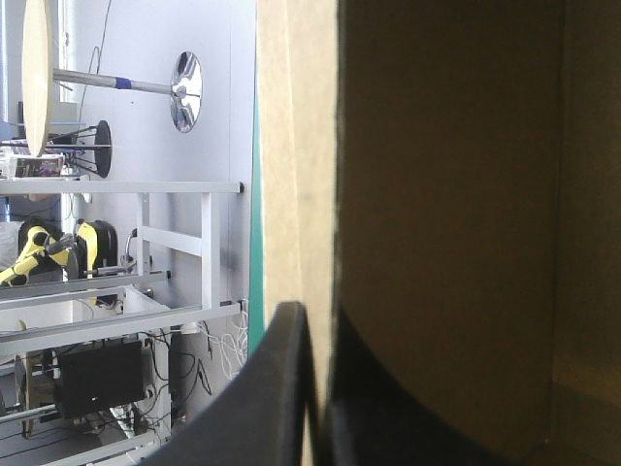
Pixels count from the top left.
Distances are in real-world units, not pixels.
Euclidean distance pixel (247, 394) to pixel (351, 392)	0.017 metres.
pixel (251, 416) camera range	0.071 metres.
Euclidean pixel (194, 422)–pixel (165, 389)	3.623 metres.
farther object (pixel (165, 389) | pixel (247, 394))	Pixel (165, 389).
